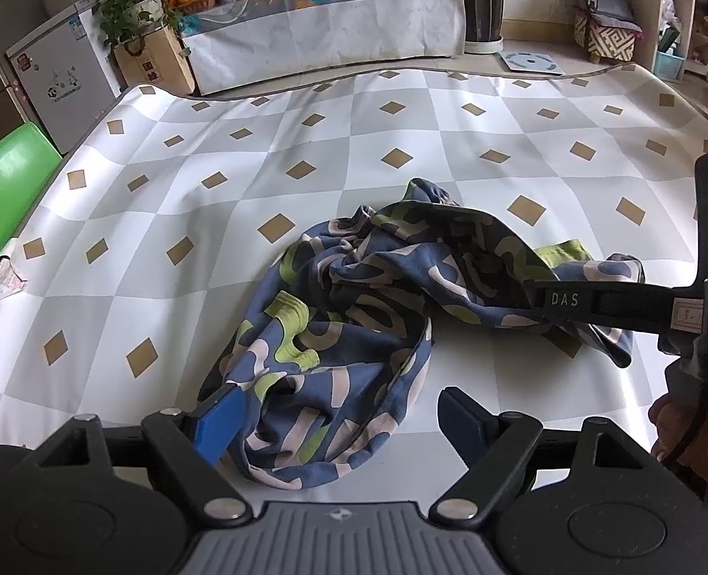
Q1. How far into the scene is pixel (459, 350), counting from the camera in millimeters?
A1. 383mm

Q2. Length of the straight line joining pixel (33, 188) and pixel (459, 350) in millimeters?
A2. 851mm

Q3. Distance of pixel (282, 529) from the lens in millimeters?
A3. 55mm

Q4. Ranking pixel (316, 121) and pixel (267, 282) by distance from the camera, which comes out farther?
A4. pixel (316, 121)

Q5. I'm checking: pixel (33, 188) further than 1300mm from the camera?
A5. no

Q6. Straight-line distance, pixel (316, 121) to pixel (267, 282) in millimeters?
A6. 478mm

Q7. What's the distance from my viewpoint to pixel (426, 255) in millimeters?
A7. 384mm

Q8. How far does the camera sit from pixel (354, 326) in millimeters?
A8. 392mm

